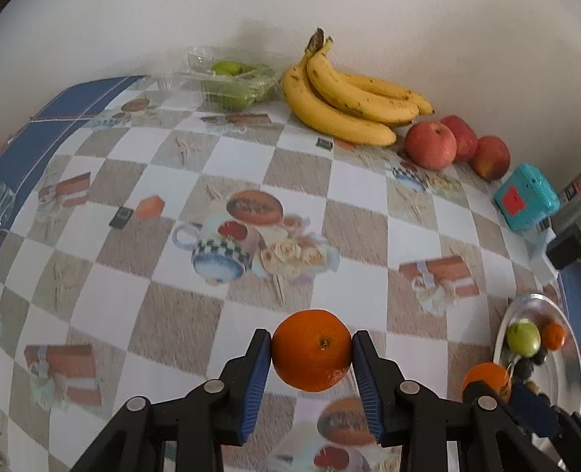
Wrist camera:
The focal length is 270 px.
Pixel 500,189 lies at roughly 12.7 in from the camera.
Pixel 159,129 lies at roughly 11.6 in from the camera.
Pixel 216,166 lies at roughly 10.7 in from the camera.
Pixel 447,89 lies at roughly 13.7 in from the camera.
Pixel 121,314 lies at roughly 7.0 in from the camera.
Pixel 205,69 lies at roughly 14.6 in from the camera.
